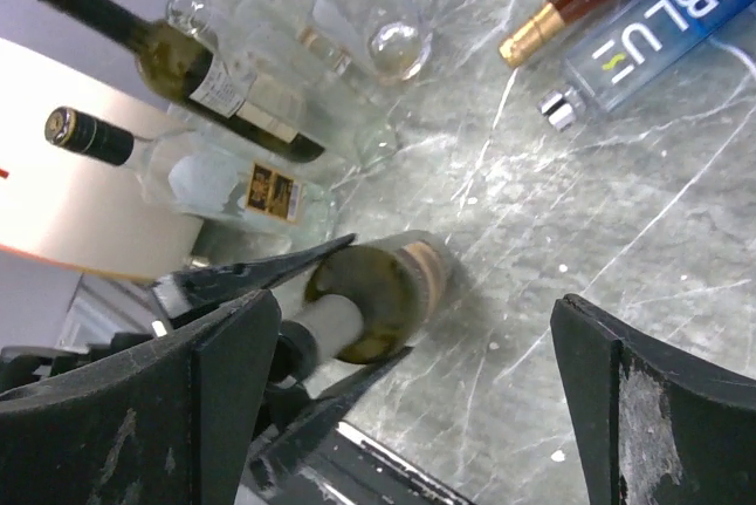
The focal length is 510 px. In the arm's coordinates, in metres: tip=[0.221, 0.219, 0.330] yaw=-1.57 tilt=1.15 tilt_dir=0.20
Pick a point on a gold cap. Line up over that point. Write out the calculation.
Gold cap: at (547, 24)
Going straight down, the gripper lands at: (585, 344)
Gap right in the image ≈ -0.005 m
Gap up in the image ≈ 0.283 m
Image right, in the arm's axes = (cos(yaw), sin(yaw)) = (cos(-1.57), sin(-1.57)) = (0.001, -1.000)
Image up, in the arm's axes = (-sin(yaw), cos(yaw)) = (1.000, 0.001)
Move = gap right · image right + gap up · image up = -0.005 · (0.001, -1.000) + 0.283 · (1.000, 0.001) = (0.283, 0.005) m
Goal = tip + move = (0.221, 0.219) + (0.283, 0.005) = (0.504, 0.224) m
Length of the move = √(0.283² + 0.005²) = 0.283 m
Lined up before the move (within 0.02 m)? 0.283 ≥ 0.02, so no
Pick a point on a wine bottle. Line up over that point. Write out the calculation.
Wine bottle: at (181, 70)
Going straight down, the gripper lands at: (585, 344)
Gap right in the image ≈ -0.290 m
Gap up in the image ≈ 0.229 m
Image right, in the arm's axes = (cos(yaw), sin(yaw)) = (cos(-1.57), sin(-1.57)) = (0.001, -1.000)
Image up, in the arm's axes = (-sin(yaw), cos(yaw)) = (1.000, 0.001)
Move = gap right · image right + gap up · image up = -0.290 · (0.001, -1.000) + 0.229 · (1.000, 0.001) = (0.229, 0.290) m
Goal = tip + move = (0.221, 0.219) + (0.229, 0.290) = (0.450, 0.509) m
Length of the move = √(0.229² + 0.290²) = 0.370 m
Lined up before the move (within 0.02 m)? 0.370 ≥ 0.02, so no
